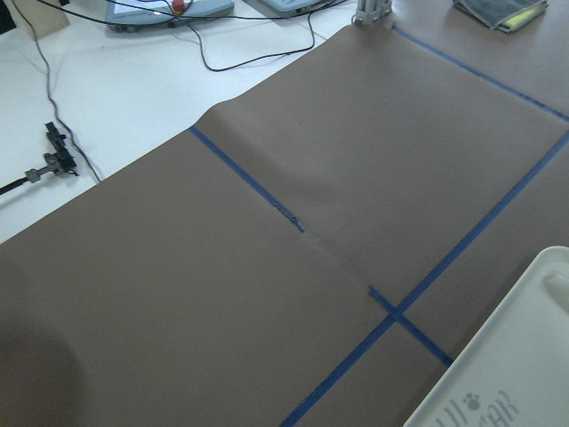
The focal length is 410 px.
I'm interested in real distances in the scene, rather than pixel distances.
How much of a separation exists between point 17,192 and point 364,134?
0.492 meters

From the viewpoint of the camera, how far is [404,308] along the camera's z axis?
0.451 metres

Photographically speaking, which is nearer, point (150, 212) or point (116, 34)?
point (150, 212)

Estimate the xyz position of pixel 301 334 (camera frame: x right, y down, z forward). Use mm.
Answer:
(18, 126, 441)

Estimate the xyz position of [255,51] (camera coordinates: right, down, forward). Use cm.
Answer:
(-5.1, -28.9, 72.5)

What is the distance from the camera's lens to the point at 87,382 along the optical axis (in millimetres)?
423

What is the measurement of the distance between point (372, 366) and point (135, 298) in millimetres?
271

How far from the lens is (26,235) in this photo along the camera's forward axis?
52.5 centimetres

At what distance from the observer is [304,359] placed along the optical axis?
1.400ft

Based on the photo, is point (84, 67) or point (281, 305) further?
point (84, 67)

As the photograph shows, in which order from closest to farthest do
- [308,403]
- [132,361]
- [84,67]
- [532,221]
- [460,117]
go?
[308,403], [132,361], [532,221], [460,117], [84,67]

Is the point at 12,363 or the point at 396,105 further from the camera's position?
the point at 396,105

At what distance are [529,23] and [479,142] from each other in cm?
31.7

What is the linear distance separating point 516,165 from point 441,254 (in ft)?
0.595

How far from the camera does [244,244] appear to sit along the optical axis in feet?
1.653

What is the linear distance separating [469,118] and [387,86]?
13.2 centimetres

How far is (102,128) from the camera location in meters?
0.633

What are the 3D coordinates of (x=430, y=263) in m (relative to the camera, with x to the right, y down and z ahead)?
(0.169, 0.055, 0.479)

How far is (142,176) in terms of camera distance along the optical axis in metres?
0.568

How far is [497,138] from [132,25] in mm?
653

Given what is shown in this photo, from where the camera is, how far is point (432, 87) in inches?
25.19

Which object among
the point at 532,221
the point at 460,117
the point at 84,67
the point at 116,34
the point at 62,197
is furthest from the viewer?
the point at 116,34

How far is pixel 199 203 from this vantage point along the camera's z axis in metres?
0.540
